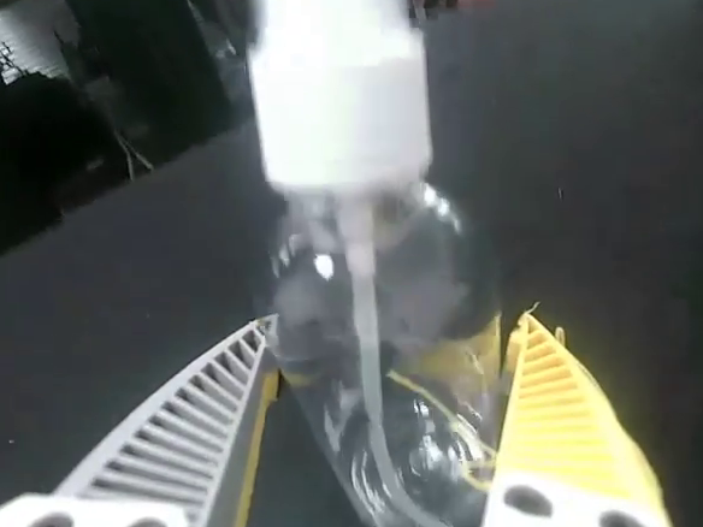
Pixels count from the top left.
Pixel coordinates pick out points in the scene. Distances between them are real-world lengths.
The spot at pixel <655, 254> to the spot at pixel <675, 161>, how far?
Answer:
approx 5.3 centimeters
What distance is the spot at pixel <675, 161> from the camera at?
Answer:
It's roughly 22.0 centimeters from the lens.
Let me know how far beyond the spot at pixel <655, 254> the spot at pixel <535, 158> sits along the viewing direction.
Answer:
I'd say 5.8 centimeters.
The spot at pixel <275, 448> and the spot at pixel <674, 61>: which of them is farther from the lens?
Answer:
The spot at pixel <674, 61>, I'd say.
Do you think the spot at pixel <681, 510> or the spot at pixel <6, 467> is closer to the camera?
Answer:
The spot at pixel <681, 510> is the nearer one.
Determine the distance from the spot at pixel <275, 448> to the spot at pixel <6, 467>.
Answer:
Just about 10.8 centimeters.
